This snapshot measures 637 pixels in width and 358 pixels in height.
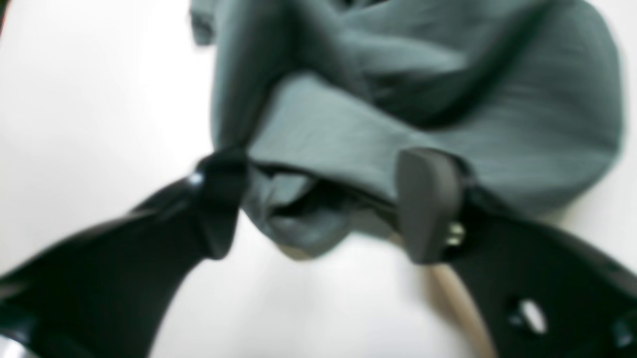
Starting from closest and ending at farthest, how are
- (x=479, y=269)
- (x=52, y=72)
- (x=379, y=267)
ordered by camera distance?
(x=479, y=269), (x=379, y=267), (x=52, y=72)

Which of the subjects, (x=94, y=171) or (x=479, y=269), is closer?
(x=479, y=269)

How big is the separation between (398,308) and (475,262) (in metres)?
0.106

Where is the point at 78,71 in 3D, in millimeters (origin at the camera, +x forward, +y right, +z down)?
(229, -211, -95)

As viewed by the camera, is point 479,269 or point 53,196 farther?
point 53,196

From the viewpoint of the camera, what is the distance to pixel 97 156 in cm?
21.4

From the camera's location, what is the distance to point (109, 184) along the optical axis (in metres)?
0.209

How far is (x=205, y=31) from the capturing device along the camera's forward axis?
203 millimetres

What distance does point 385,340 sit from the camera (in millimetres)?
165

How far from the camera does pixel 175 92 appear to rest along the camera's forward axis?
8.08 inches

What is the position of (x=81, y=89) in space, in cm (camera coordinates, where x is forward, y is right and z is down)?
(22.6, -20.6, -7.8)

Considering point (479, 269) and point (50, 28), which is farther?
point (50, 28)

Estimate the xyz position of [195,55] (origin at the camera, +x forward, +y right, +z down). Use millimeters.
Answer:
(204, -97, -96)

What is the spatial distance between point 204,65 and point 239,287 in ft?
0.536

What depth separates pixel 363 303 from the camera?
0.170 meters

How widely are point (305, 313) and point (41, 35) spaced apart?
0.346 m

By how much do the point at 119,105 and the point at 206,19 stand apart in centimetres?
9.9

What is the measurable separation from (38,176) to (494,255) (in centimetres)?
32.8

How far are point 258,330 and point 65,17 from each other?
32.4 centimetres

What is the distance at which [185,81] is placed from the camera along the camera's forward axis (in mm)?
204

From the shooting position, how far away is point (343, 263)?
17.4 cm

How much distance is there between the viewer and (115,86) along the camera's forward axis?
0.218m

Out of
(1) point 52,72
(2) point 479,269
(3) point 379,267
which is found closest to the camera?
(2) point 479,269
